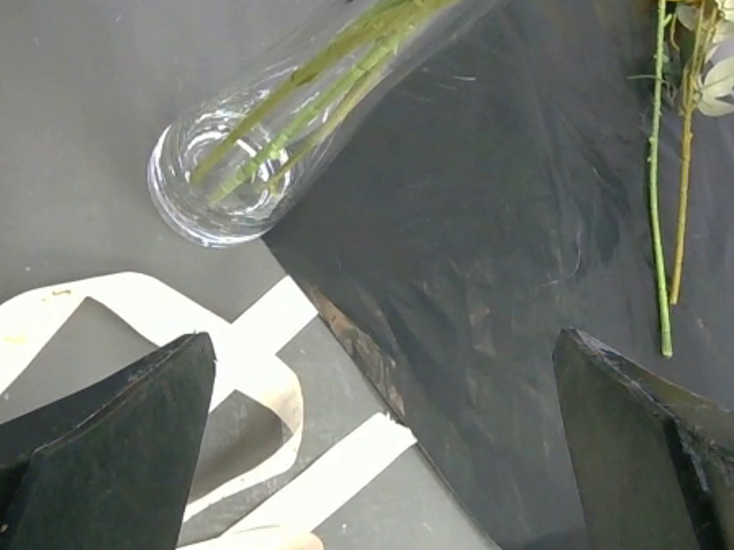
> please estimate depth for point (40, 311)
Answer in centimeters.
about 26.5 centimetres
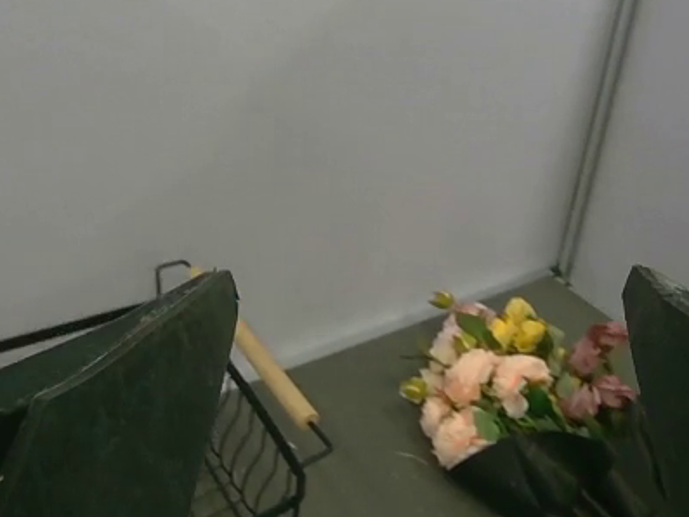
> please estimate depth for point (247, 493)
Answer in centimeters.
about 75.3 centimetres
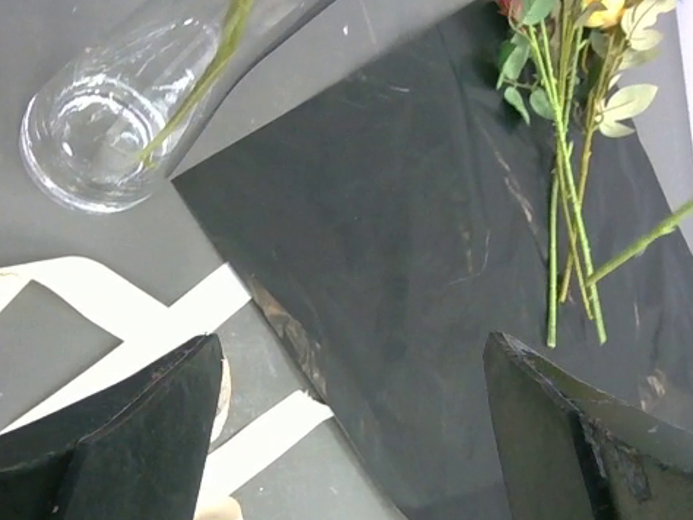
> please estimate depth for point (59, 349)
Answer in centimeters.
about 26.6 centimetres
